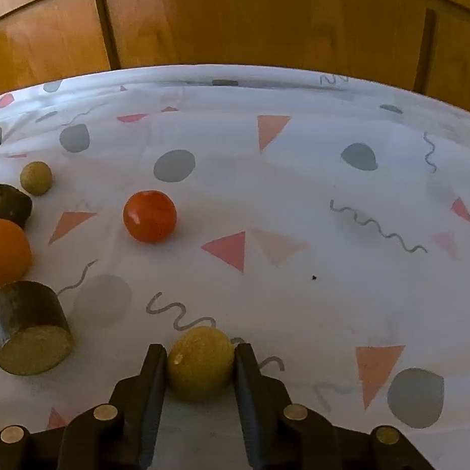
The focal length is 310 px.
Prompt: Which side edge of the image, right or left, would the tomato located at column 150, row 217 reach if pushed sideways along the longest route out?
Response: right

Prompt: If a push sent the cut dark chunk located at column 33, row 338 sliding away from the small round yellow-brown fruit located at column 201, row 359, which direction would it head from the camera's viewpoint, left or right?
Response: left

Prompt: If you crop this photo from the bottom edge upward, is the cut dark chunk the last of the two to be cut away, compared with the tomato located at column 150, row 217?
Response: no

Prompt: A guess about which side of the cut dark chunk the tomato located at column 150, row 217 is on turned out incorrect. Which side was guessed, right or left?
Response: left

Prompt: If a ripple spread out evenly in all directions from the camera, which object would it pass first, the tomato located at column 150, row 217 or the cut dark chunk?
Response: the cut dark chunk

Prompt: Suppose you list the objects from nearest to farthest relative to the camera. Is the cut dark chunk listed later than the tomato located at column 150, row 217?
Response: no

